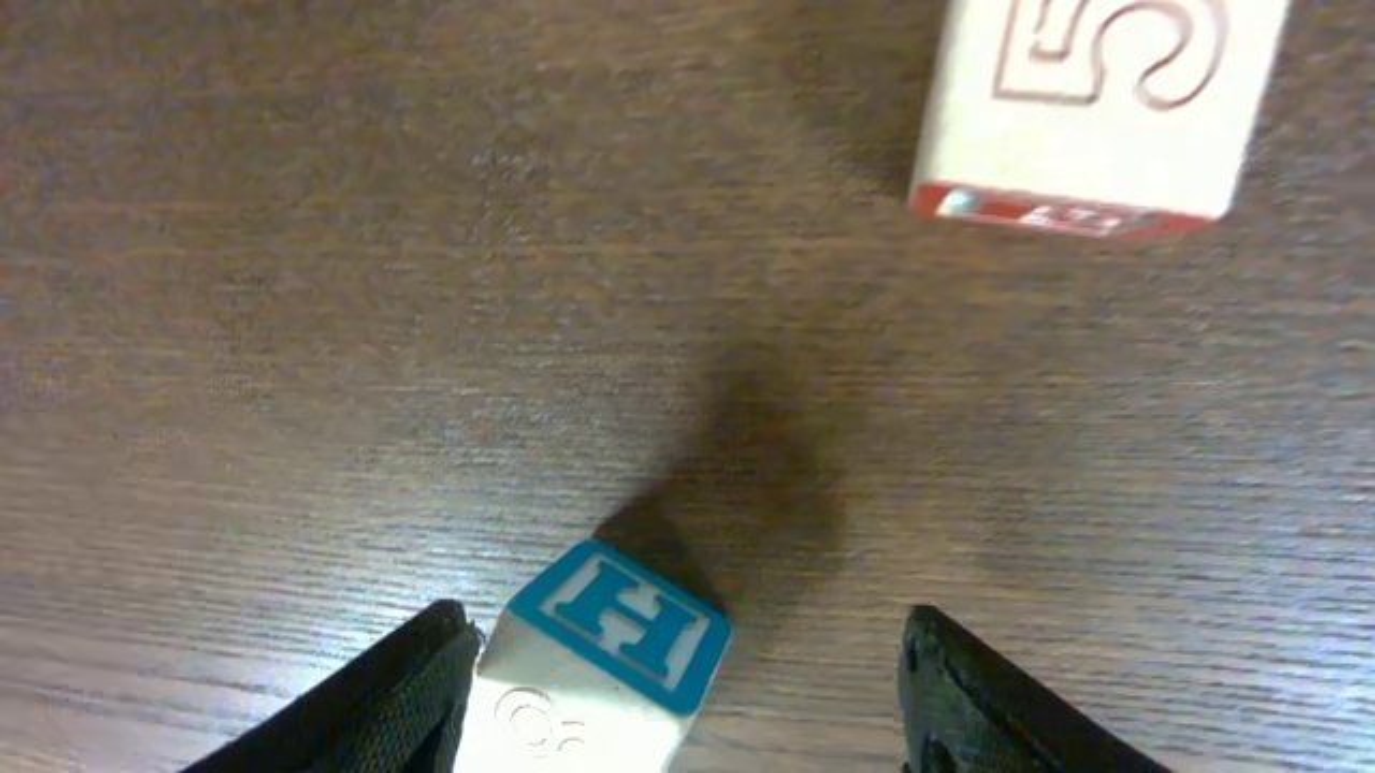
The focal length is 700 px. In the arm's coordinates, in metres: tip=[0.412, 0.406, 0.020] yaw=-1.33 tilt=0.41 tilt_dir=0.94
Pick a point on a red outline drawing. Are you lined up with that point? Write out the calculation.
Red outline drawing: pixel (1047, 54)
Spot straight below the gripper: (720, 572)
Error right in the picture ≈ 0.039 m
Error up in the picture ≈ 0.072 m
Picture right, in the arm's axes = (cos(yaw), sin(yaw)) = (cos(-1.33), sin(-1.33)) = (0.238, -0.971)
Picture up, in the arm's axes = (-sin(yaw), cos(yaw)) = (0.971, 0.238)
Move = error right · picture right + error up · picture up = 0.039 · (0.238, -0.971) + 0.072 · (0.971, 0.238) = (0.079, -0.021) m
New position = tip + move = (0.412, 0.406) + (0.079, -0.021) = (0.491, 0.385) m
Distance to move = √(0.079² + (-0.021)²) = 0.082 m
Lined up (within 0.02 m)? 0.082 ≥ 0.02, so no
